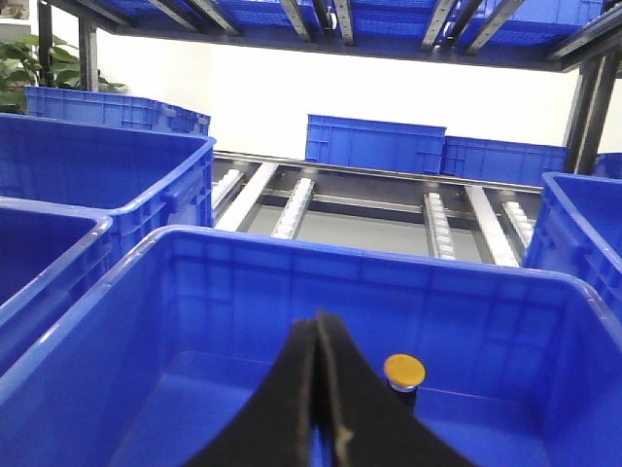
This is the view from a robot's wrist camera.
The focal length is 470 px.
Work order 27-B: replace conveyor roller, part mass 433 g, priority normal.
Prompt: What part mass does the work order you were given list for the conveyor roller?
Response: The work order lists a part mass of 433 g.

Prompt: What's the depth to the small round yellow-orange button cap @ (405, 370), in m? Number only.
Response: 0.442

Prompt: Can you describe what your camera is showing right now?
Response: I'm looking into a blue plastic bin holding a dark object with an orange-yellow top, with more blue bins and a metal rack with roller tracks around and behind it.

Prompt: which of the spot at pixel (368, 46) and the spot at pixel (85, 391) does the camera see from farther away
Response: spot at pixel (368, 46)

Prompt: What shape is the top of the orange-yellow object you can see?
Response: Round, like a disc

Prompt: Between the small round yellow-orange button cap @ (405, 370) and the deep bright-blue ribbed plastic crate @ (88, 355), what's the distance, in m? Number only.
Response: 0.270

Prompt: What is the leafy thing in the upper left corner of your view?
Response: It is a green plant.

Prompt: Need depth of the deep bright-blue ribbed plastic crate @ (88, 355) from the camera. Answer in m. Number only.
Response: 0.370

